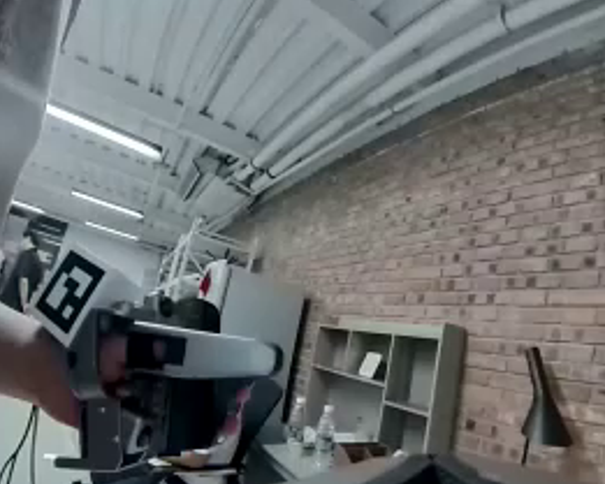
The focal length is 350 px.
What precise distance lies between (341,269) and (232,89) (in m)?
1.97

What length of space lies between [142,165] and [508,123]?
4961 mm

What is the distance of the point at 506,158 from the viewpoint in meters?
1.28

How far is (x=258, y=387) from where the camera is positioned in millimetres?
1586

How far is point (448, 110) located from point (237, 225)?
12.773 feet

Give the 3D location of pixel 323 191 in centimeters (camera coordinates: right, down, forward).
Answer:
(16.0, -41.2, 286.7)

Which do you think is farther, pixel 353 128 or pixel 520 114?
pixel 353 128

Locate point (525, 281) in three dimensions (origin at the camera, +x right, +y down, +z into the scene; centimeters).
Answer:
(75.2, 12.6, 101.7)

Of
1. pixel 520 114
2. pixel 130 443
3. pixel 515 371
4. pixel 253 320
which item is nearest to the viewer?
pixel 130 443

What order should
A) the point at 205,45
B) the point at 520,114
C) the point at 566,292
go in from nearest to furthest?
1. the point at 566,292
2. the point at 520,114
3. the point at 205,45

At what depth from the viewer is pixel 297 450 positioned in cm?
126.9

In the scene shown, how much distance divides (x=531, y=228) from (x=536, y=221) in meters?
0.03

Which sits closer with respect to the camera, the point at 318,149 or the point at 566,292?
the point at 566,292

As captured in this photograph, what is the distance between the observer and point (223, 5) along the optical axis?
219.7cm

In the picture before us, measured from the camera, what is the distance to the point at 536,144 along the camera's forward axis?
1.16 meters

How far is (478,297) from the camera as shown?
3.877 feet

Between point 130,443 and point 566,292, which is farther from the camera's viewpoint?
point 566,292

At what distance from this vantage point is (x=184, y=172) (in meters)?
5.17

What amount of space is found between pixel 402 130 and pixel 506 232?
1.18 m

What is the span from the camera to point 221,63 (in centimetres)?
278.7

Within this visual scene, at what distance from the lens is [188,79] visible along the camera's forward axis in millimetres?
3152

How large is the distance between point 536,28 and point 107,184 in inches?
237.17

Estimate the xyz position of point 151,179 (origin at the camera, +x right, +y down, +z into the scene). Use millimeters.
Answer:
(-2224, -918, 5318)
